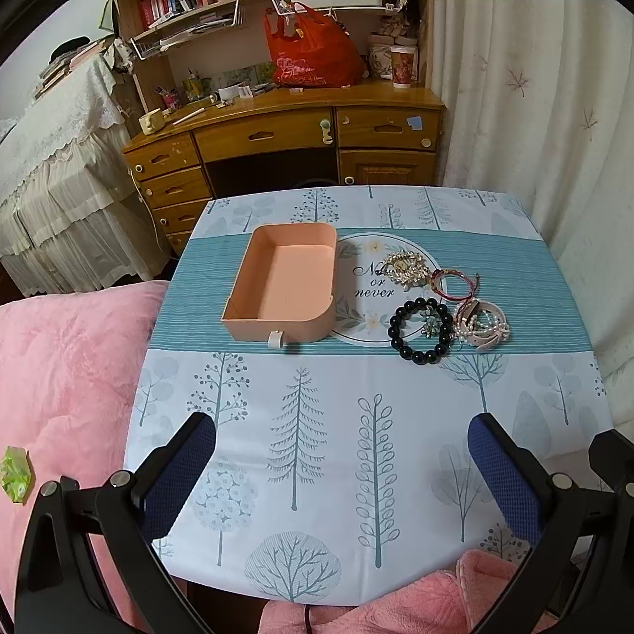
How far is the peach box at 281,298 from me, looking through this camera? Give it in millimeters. Roughly 411 mm
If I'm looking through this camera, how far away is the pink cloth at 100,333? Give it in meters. Roughly 0.567 m
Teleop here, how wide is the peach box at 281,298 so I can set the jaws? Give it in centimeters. Roughly 13.6 cm
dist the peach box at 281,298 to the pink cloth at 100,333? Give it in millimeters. Roughly 532 mm
